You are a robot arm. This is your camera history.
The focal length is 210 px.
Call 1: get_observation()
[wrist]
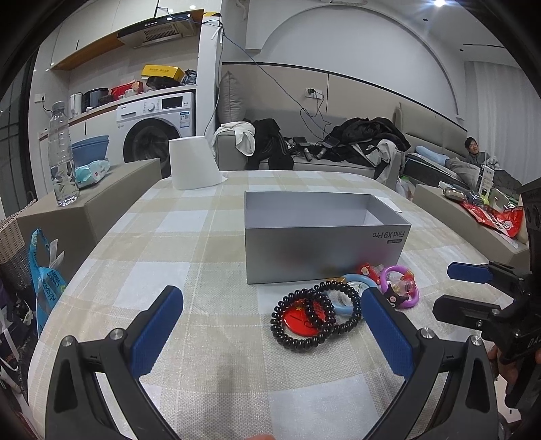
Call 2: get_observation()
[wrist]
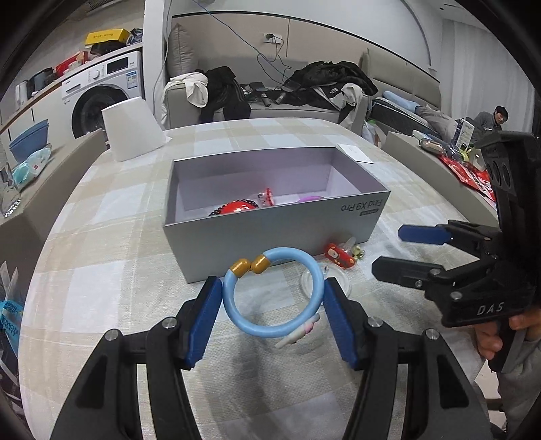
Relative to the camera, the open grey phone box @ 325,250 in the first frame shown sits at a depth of 7.6 inches.
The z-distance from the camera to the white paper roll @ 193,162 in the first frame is 16.9 inches.
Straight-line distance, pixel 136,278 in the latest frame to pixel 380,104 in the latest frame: 89.4 inches.
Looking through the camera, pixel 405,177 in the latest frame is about 13.2 inches away.
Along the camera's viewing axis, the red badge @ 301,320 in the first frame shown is 6.3 inches out.
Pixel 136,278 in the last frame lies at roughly 6.0 inches from the camera.
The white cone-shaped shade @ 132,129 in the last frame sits 11.8 inches from the camera.
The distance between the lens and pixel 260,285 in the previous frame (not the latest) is 8.0 inches.
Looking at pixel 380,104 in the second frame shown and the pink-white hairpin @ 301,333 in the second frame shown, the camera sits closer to the pink-white hairpin @ 301,333 in the second frame shown.
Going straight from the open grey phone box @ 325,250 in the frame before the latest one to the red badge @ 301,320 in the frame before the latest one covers 2.7 inches.
